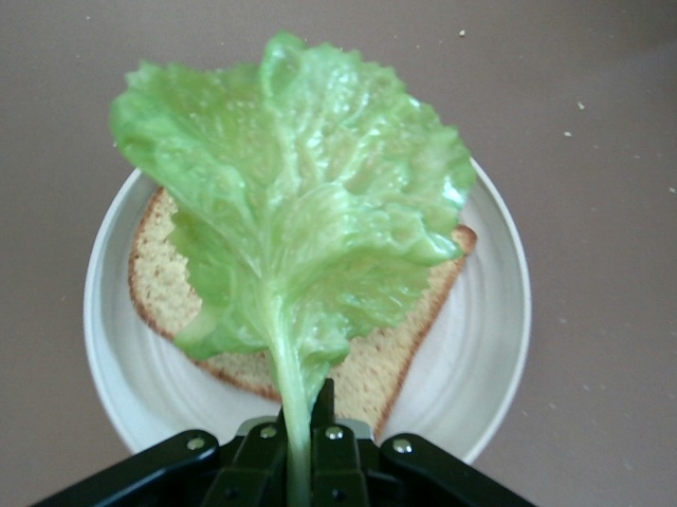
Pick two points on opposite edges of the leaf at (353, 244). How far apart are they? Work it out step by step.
Real size ~ 9.0 cm
Edges: (196, 292), (459, 213)
Apparent size = sqrt((459 - 196)**2 + (292 - 213)**2) = 275 px
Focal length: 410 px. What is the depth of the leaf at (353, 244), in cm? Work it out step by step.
Depth = focal length * real size / apparent size = 410 * 9.0 / 275 = 13.4 cm
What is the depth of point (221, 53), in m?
0.225
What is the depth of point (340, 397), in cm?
18.1
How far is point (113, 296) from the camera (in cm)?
18.7
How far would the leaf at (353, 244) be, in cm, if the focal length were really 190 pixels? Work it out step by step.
Depth = focal length * real size / apparent size = 190 * 9.0 / 275 = 6.2 cm
